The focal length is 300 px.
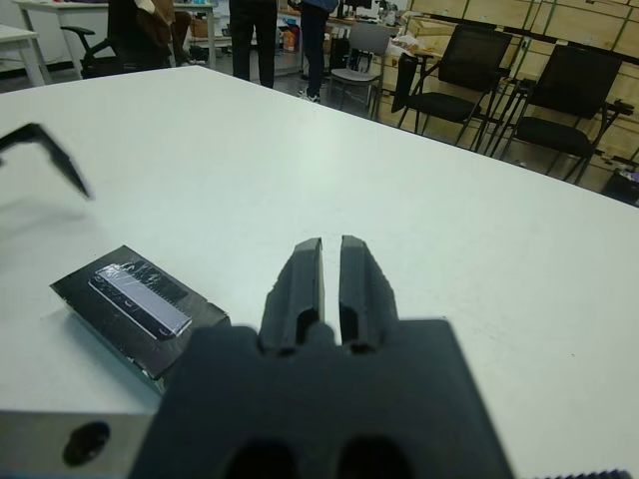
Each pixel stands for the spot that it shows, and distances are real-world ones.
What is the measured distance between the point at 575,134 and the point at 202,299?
240.2 centimetres

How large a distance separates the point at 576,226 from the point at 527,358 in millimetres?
254

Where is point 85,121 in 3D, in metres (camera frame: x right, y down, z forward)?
(-0.390, -0.215, 0.465)

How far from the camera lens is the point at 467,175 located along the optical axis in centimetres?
45.8

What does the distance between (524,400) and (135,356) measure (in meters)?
0.248

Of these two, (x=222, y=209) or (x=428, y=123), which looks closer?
(x=222, y=209)

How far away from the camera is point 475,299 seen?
26.4cm

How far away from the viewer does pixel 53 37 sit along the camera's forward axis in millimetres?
2880

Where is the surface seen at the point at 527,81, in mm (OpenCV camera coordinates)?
(1267, -1120, 1873)

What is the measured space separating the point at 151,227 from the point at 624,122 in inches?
104.80

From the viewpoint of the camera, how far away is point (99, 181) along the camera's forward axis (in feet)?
1.120

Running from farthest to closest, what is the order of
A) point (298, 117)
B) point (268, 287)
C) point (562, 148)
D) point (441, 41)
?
point (441, 41) > point (562, 148) > point (298, 117) > point (268, 287)

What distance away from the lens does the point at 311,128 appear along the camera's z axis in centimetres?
53.7

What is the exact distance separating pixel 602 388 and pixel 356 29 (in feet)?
9.809

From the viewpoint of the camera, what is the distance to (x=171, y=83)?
65.9cm

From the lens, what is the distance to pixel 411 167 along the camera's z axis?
0.458 m

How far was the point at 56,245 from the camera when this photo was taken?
259mm

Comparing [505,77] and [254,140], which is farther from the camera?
[505,77]

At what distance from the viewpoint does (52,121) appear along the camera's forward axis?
1.485 feet

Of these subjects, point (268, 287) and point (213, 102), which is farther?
point (213, 102)

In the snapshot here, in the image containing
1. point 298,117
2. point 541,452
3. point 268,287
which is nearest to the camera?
point 541,452

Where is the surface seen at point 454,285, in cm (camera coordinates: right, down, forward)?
(11.6, 2.8, 27.4)

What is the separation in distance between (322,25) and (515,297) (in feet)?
10.141
